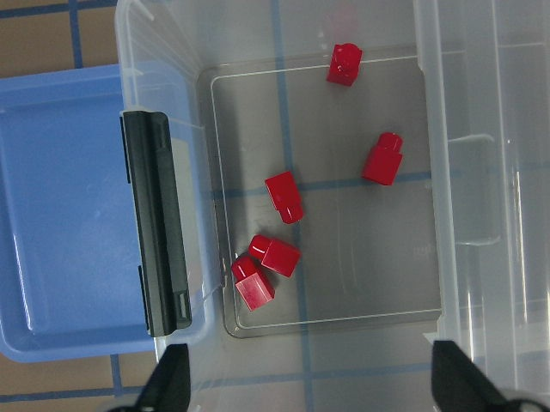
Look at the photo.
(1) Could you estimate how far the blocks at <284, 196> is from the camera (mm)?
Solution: It's roughly 443 millimeters from the lens.
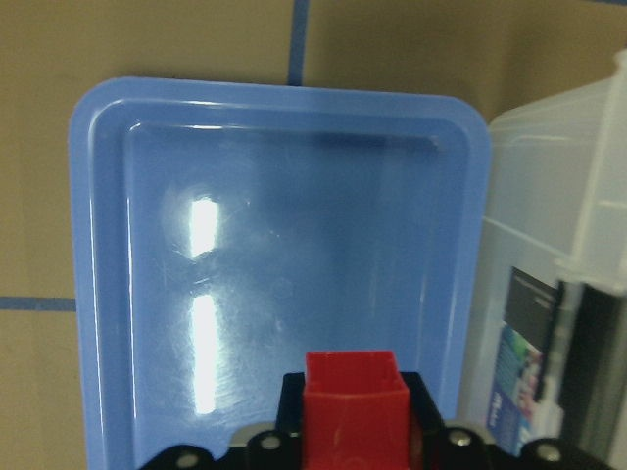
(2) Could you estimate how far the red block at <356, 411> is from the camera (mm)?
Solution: It's roughly 124 millimeters from the lens.
